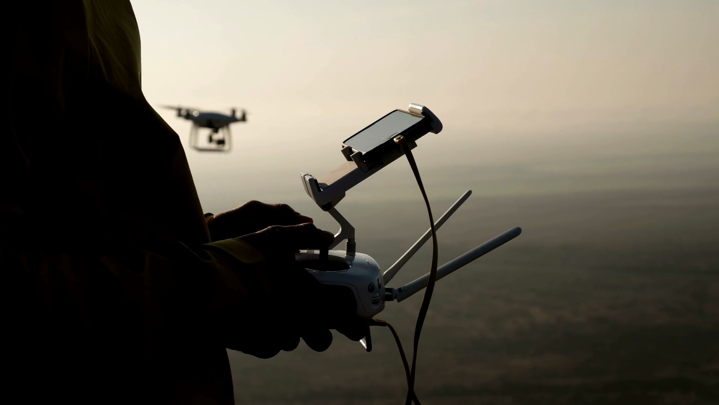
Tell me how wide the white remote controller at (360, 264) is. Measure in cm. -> ~18.6 cm
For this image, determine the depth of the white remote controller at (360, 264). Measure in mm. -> ~779 mm
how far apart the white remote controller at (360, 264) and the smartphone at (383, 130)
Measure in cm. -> ~13.0 cm
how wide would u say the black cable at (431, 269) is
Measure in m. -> ~0.006 m
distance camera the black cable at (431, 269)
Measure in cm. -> ~77.5 cm
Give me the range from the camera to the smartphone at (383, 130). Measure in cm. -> ~83.0 cm
